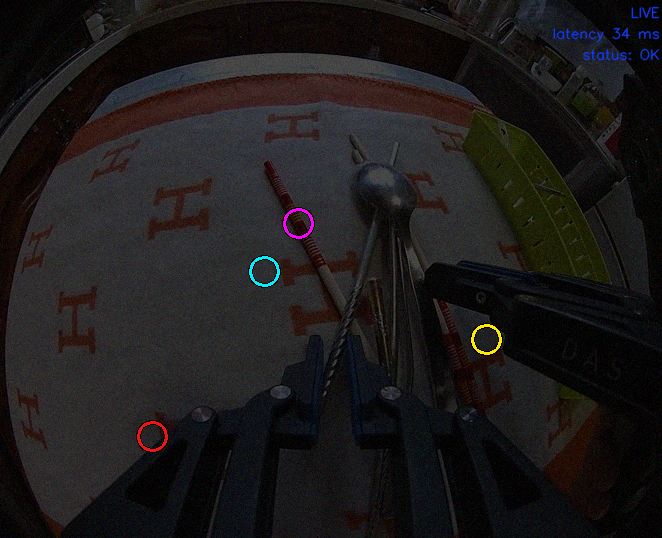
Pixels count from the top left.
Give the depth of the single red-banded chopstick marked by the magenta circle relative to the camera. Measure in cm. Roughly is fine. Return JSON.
{"result_cm": 15}
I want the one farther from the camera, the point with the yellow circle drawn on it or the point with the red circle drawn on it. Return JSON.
{"result": "point with the yellow circle drawn on it"}
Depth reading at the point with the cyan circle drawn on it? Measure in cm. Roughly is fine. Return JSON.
{"result_cm": 14}
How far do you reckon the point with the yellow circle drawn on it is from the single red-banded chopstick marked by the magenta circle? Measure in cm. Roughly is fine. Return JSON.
{"result_cm": 14}
